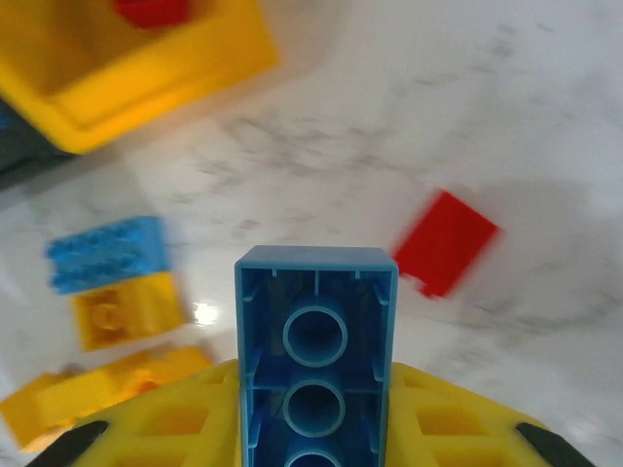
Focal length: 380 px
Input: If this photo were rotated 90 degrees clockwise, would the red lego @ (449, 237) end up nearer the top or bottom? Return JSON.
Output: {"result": "bottom"}
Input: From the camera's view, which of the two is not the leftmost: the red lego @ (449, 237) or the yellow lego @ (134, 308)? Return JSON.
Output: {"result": "the red lego"}
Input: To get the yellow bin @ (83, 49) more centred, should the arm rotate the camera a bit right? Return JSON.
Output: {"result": "no"}
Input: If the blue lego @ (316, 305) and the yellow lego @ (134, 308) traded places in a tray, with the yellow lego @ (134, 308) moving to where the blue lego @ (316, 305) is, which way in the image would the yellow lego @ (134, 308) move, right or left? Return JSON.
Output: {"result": "right"}
